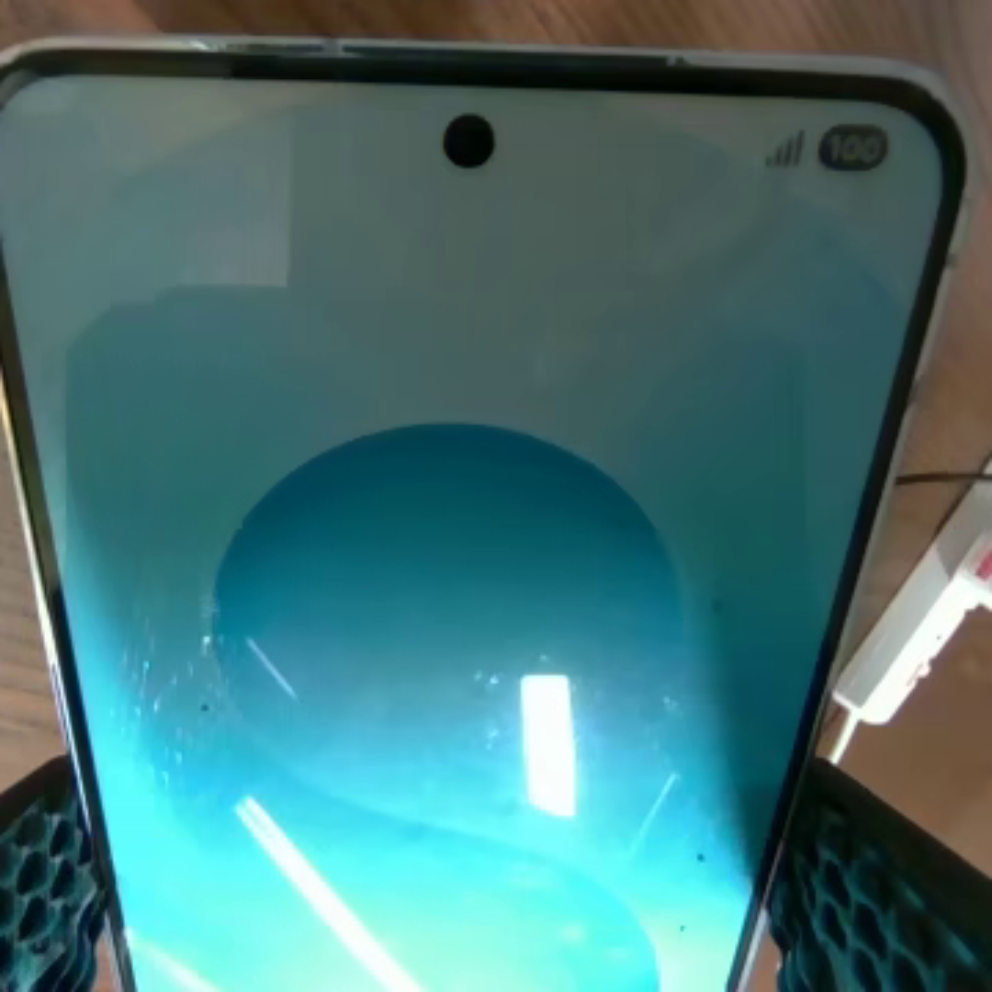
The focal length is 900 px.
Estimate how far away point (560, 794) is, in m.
0.09
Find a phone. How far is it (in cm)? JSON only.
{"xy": [464, 318], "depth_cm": 6.8}
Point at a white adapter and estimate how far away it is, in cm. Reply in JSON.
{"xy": [985, 566], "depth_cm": 52.9}
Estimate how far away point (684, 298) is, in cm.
6.7
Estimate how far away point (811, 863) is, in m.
0.08
